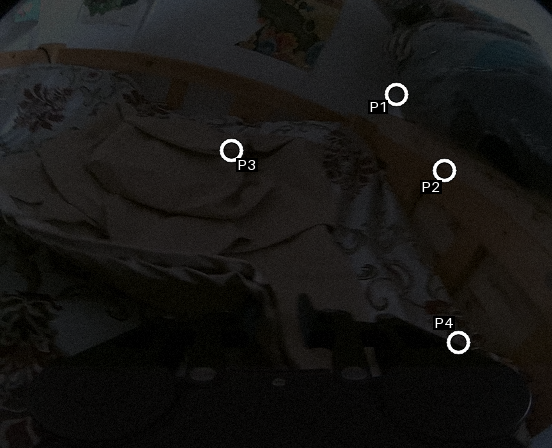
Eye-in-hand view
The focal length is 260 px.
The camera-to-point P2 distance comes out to 0.369 m.
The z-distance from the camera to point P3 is 0.380 m.
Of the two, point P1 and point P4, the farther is point P1.
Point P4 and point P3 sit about 0.384 m from each other.
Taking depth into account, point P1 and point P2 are 0.470 m apart.
